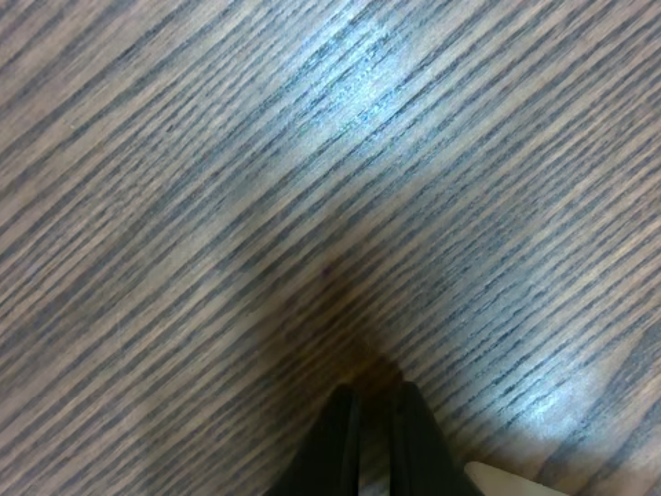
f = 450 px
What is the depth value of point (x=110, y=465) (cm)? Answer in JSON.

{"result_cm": 10.5}

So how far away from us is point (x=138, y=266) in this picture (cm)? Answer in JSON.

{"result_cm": 10.0}

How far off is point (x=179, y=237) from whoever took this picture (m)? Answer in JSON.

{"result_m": 0.098}

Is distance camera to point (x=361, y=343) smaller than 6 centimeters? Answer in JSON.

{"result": false}

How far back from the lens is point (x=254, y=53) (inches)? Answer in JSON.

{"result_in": 3.7}

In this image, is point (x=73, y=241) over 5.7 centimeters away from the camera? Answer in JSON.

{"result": true}

